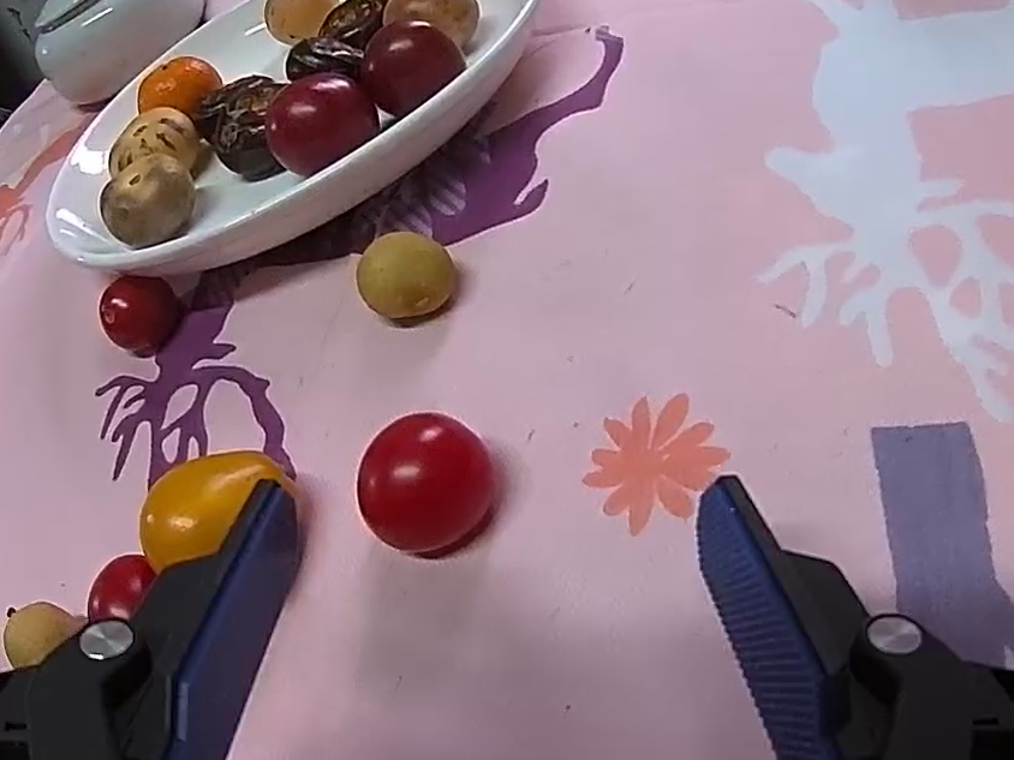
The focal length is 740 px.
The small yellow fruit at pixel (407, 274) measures 29 mm across.
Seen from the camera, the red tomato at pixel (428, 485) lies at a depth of 155 mm.
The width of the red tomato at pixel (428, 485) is 32 mm.
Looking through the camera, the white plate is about 220 mm away.
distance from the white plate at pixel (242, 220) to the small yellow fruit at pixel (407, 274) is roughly 58 mm
